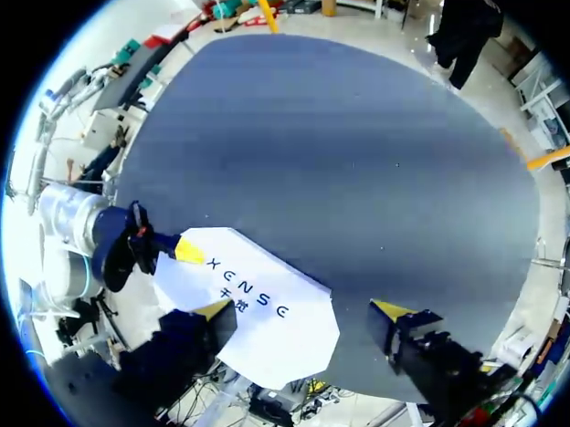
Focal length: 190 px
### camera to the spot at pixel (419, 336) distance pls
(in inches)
2.0 inches.

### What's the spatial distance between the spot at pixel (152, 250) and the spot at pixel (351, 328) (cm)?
33.9 centimeters.

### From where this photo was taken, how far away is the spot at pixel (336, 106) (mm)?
310 millimeters.

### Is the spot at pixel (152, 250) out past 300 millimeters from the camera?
No.

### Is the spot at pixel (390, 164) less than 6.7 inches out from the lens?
No.

